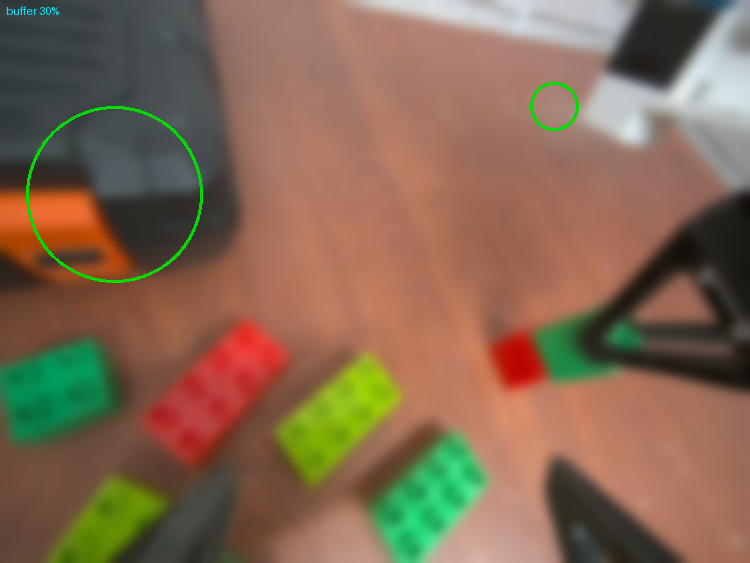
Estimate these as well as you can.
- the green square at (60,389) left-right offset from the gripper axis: 14.9 centimeters to the left.
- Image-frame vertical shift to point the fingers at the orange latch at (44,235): Up.
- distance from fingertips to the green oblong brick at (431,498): 9.5 centimeters.
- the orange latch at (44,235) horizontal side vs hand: Left.
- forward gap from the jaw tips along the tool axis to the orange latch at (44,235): 6.4 centimeters.
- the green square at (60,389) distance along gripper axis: 4.4 centimeters.
